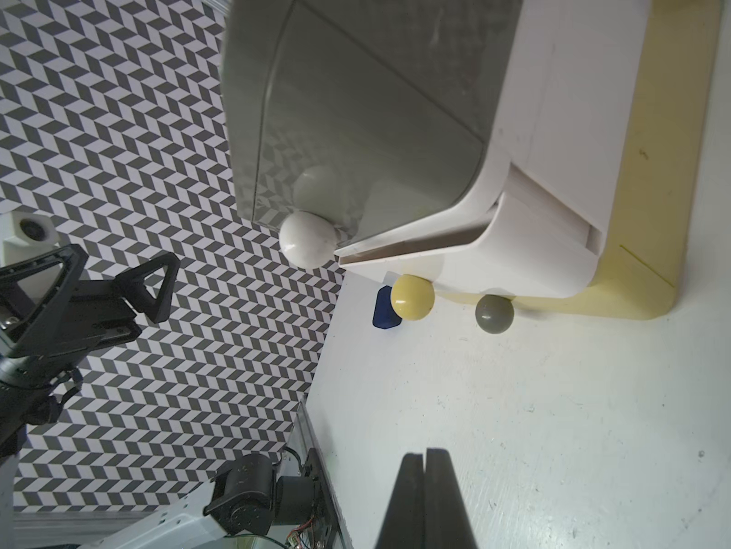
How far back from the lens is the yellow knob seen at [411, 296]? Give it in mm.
Around 180 mm.
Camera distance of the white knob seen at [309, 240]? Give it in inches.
Around 5.9 in.
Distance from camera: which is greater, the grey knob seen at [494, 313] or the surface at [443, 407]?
The surface at [443, 407].
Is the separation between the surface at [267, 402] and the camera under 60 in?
Yep.
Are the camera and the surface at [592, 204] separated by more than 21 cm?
Nope.
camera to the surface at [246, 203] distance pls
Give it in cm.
Around 16.2 cm.
